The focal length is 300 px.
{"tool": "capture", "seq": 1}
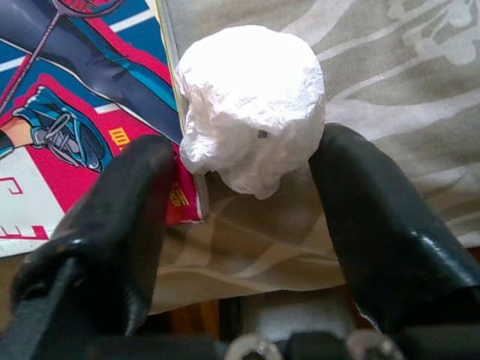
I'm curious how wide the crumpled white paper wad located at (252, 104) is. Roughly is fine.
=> 4 centimetres
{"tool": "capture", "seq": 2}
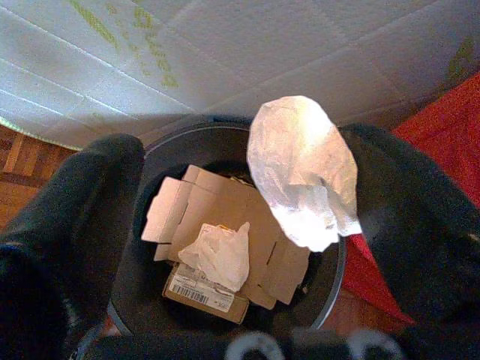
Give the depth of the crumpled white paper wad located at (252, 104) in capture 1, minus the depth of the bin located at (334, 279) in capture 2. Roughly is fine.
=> -27 centimetres
